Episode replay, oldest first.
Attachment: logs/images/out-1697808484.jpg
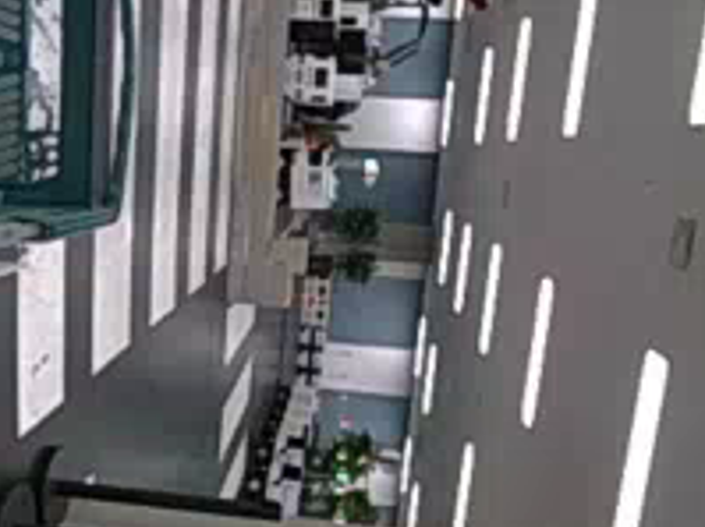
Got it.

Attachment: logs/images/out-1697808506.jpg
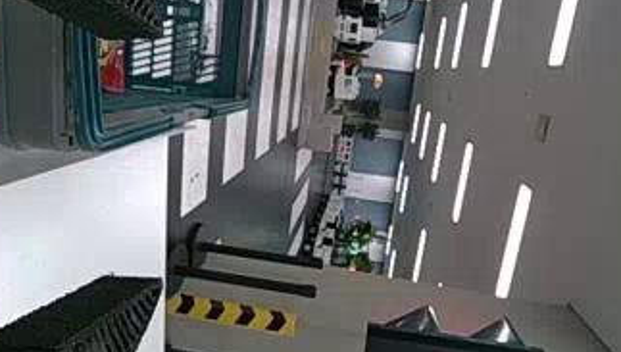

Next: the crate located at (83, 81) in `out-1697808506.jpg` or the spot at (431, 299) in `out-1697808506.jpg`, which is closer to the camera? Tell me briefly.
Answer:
The crate located at (83, 81) in `out-1697808506.jpg` is in front.
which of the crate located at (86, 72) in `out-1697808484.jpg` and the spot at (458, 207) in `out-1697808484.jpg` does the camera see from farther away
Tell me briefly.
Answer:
I think the spot at (458, 207) in `out-1697808484.jpg`.
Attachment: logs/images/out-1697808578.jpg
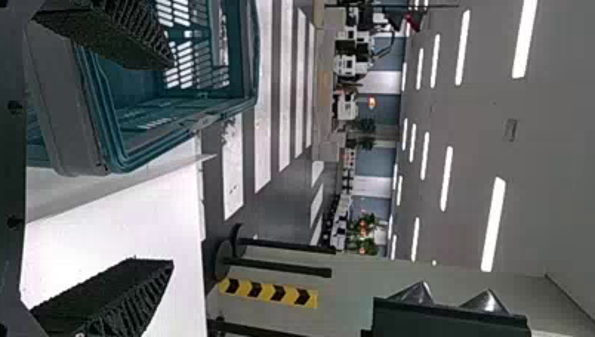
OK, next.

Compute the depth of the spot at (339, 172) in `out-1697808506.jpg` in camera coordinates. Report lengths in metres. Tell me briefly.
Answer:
That's 12.59 meters.
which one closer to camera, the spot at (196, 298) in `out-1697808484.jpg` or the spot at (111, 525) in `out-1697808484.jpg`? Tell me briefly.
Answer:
Should be the spot at (111, 525) in `out-1697808484.jpg`.
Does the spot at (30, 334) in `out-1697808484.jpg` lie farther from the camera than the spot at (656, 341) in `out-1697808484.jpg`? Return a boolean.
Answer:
False
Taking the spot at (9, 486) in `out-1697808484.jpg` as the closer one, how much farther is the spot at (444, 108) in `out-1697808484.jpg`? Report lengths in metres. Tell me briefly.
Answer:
10.11 meters behind.
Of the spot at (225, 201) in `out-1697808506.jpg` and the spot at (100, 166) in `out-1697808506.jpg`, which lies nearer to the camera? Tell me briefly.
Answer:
The spot at (100, 166) in `out-1697808506.jpg` is closer to the camera.
